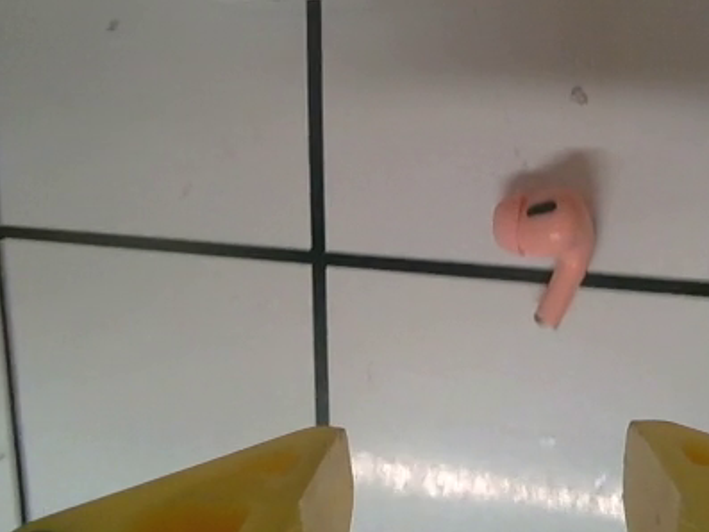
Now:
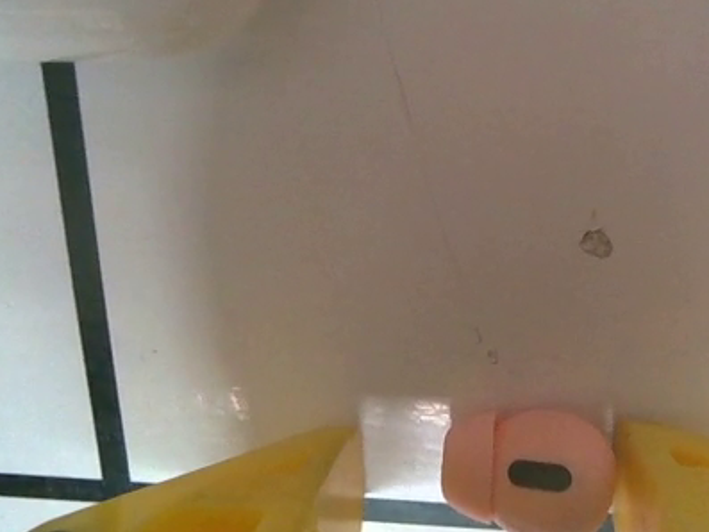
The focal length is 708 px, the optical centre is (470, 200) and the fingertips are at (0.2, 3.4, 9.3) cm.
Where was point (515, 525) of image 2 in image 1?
[534, 250]
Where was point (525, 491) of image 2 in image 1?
[536, 218]
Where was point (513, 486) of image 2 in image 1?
[530, 217]
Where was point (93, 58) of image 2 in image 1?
out of view
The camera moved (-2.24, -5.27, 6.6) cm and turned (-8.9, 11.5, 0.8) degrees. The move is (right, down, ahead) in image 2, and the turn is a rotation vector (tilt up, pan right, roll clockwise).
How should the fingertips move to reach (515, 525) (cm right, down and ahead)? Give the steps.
Match in image 1: (534, 250)
Lens distortion: small
Without the rotation = (534, 250) rotated by (8.9, -11.5, -0.8) degrees = (391, 140)
Parallax in y = 140 - 525 = -385 px
Pixels from centre = 140 - 200 = -60 px
Depth = (focal length * move down - pixels from centre * move ahead) / parallax = (708 * (-5.27) - (-60) * 6.6) / (-385) = (-3731.16 - (-396)) / (-385) = -3335.16 / (-385) = 8.7 cm
Right of the camera = (x - centre x) * depth / focal length = (515 - 470) * 8.7 / 708 = 0.6 cm
Down from the camera = (y - centre y) * depth / focal length = (525 - 200) * 8.7 / 708 = 4.0 cm
From the fingertips = (right, down, depth) - fingertips = (0.6, 4.0, 8.7) - (0.2, 3.4, 9.3) = (0.4, 0.6, -0.6) cm
Would the fingertips close on that exact spot? yes
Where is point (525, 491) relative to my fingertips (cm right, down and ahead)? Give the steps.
Match in image 1: (536, 218)
Lens distortion: small
Without the rotation = (536, 218) rotated by (8.9, -11.5, -0.8) degrees = (393, 107)
Parallax in y = 107 - 491 = -384 px
Pixels from centre = 107 - 200 = -93 px
Depth = (focal length * move down - pixels from centre * move ahead) / parallax = (708 * (-5.27) - (-93) * 6.6) / (-384) = (-3731.16 - (-613.8)) / (-384) = -3117.36 / (-384) = 8.1 cm
Right of the camera = (x - centre x) * depth / focal length = (525 - 470) * 8.1 / 708 = 0.6 cm
Down from the camera = (y - centre y) * depth / focal length = (491 - 200) * 8.1 / 708 = 3.3 cm
From the fingertips = (right, down, depth) - fingertips = (0.6, 3.3, 8.1) - (0.2, 3.4, 9.3) = (0.4, -0.1, -1.2) cm
Would the fingertips close on that exact spot? yes
